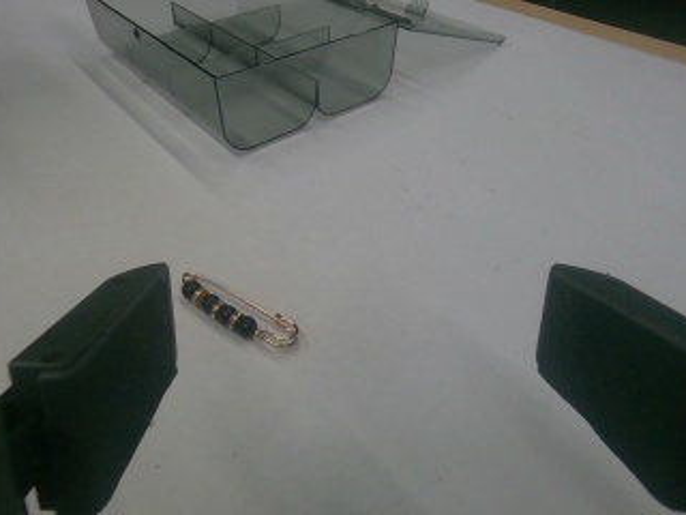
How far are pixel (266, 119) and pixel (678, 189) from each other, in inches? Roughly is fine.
8
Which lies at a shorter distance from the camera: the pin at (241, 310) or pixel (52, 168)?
pin at (241, 310)
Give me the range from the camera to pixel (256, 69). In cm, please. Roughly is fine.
22
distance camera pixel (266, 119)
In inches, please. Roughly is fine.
10
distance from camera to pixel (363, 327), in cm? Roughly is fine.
17
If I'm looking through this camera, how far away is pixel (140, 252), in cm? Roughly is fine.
19
